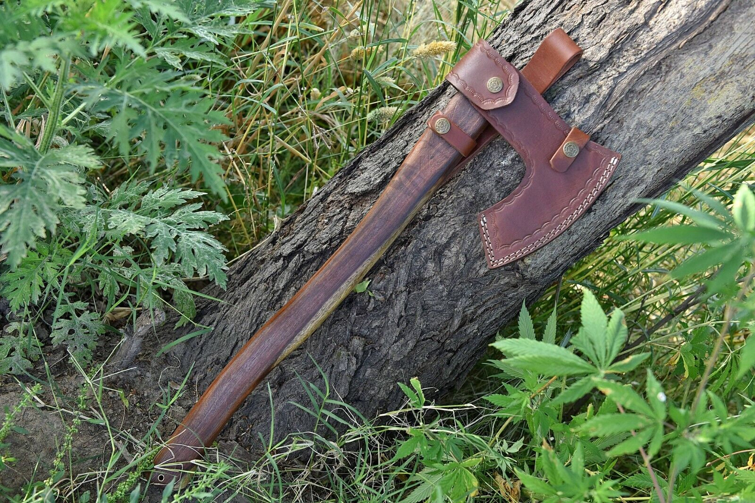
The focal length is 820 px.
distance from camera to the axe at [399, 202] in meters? 0.699 m
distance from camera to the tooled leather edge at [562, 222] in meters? 0.683 m
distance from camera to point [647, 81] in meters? 0.647 m
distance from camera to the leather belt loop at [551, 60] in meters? 0.666 m
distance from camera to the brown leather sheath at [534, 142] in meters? 0.676 m
